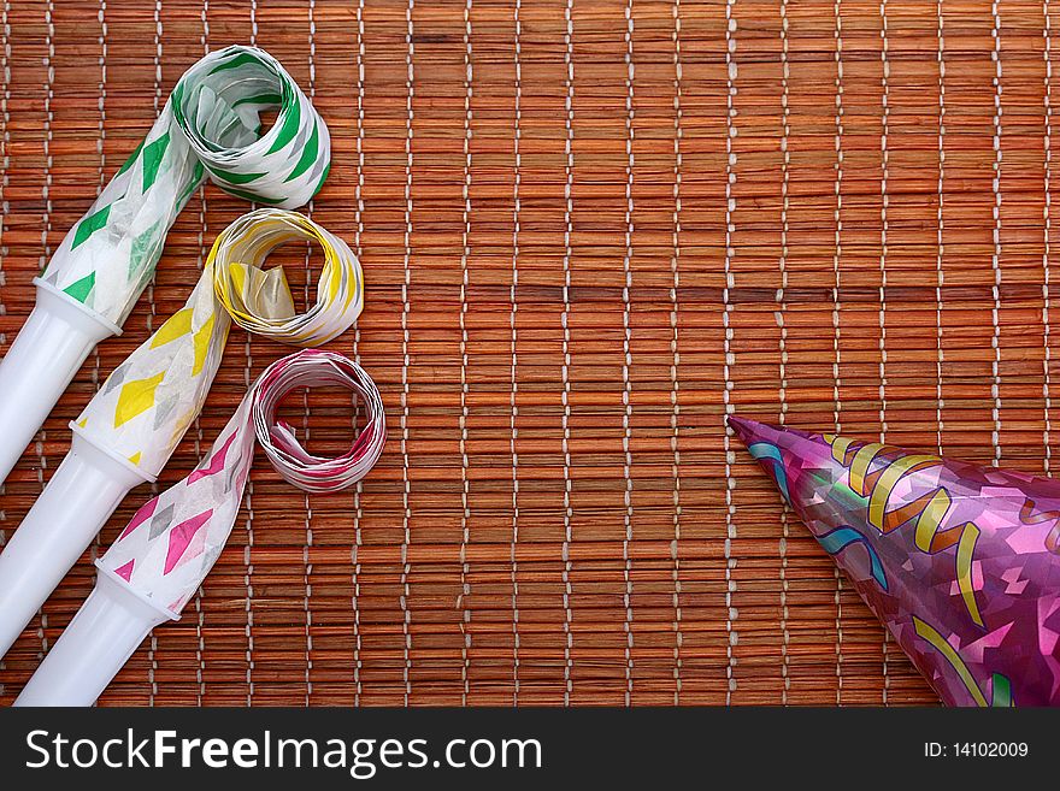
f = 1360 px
Operator: how far away is the point at <849, 482> from the camera in this shot
A rough figure will do.
Robot: I'd say 300 mm.
Operator: Camera distance of the pink striped party blower at <199, 526>? A rough figure will do.
Robot: It's about 301 mm away.
Operator: Determine whether the yellow coiled paper strip at <204, 331> is positioned at a distance of less than 210 mm from the camera.
Robot: no
Operator: Please verify whether the lens is less than 200 mm from the point at <429, 561>.
Robot: no
Operator: Distance from camera to the point at <1035, 570>: does it exceed 200 mm?
Robot: yes
Operator: How far does the point at <847, 600> lie from the point of view of this shot? A rough figure will do.
Robot: I'd estimate 312 mm.
Operator: What distance separates the yellow coiled paper strip at <204, 331> from the pink striped party blower at <199, 526>? A rough figure will do.
Robot: Roughly 43 mm in a straight line.
Operator: How far apart are the point at <847, 600> and the point at <849, 482> in real space, point to point? A rough figure will do.
Robot: roughly 31 mm
